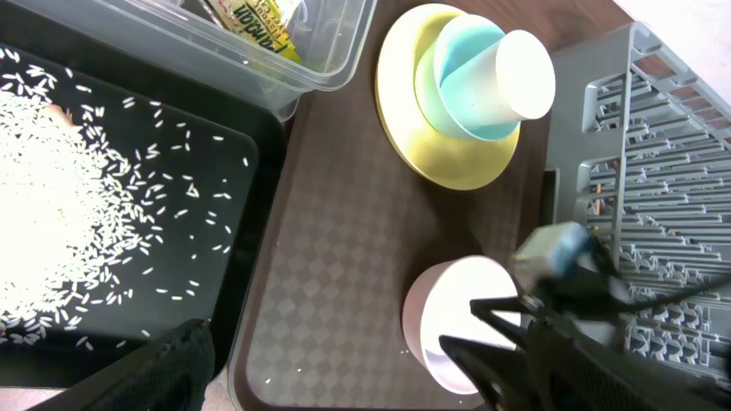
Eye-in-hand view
**Question:** vertical offset of the black tray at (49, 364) from the tool axis in the tool frame, in millimetres?
**Answer:** 106 millimeters down.

**Question:** What is the remaining forward travel for the fingers to reach the yellow-green plate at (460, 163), in millimetres?
**Answer:** Roughly 295 millimeters.

**Question:** what depth is the small white cup at (498, 90) at
Answer in millimetres.
**Answer:** Roughly 299 millimeters.

